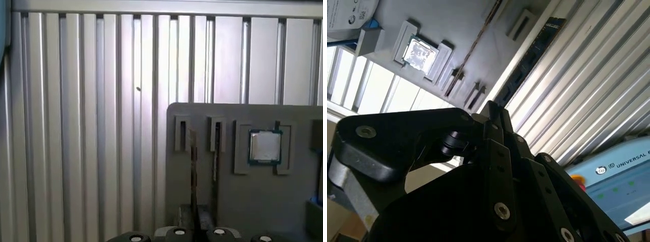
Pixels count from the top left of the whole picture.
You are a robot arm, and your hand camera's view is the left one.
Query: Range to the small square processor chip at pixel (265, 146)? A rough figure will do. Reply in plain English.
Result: Close to 278 mm.
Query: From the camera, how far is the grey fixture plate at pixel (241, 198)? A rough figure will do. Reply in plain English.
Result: That's 291 mm.
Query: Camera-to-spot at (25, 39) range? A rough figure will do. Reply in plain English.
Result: Somewhere near 300 mm.
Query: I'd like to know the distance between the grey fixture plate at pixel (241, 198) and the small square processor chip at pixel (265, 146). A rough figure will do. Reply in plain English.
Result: approx 64 mm
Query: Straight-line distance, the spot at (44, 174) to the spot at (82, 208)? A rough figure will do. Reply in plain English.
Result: Looks like 57 mm.
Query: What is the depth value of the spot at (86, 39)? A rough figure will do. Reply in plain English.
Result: Roughly 298 mm from the viewpoint.
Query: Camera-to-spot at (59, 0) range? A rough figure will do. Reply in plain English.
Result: Its depth is about 297 mm.
